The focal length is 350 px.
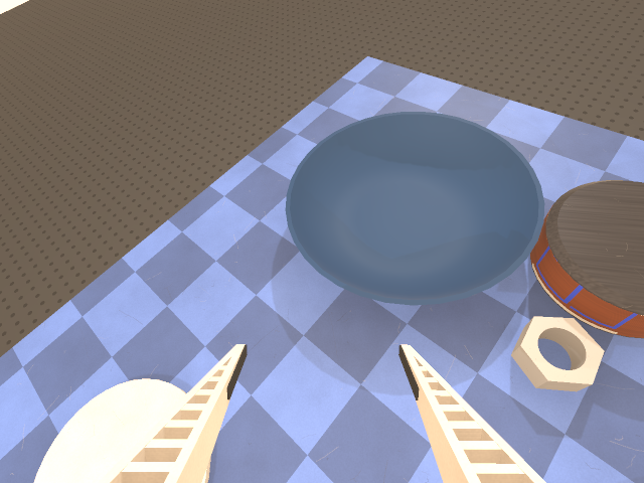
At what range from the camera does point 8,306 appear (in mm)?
1316

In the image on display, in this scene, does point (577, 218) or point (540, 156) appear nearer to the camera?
point (577, 218)

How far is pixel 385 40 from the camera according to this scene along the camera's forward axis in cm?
194.5

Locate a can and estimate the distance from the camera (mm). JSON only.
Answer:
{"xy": [596, 256], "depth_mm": 177}

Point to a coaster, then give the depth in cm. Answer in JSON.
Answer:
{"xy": [108, 431], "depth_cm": 19.6}

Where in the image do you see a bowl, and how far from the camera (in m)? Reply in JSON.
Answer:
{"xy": [415, 208], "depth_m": 0.249}

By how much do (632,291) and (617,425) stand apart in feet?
0.209

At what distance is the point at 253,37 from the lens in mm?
2195

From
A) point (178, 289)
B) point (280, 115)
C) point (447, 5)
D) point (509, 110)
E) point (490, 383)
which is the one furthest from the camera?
point (447, 5)

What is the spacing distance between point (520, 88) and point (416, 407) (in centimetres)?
178.3

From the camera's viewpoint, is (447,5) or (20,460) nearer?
(20,460)

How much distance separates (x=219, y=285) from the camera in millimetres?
243

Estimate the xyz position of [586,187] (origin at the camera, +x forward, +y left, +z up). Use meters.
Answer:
(0.201, -0.150, 0.031)

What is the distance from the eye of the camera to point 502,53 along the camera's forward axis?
1720 millimetres

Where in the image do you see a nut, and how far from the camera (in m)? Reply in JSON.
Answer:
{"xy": [573, 345], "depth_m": 0.180}

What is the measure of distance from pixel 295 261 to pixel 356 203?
62 millimetres

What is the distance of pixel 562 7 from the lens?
73.39 inches

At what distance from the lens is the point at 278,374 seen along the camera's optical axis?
203mm

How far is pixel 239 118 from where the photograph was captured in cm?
175.1

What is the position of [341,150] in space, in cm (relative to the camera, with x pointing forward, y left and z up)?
(26.8, -1.5, 6.9)

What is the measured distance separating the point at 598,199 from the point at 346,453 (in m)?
0.192
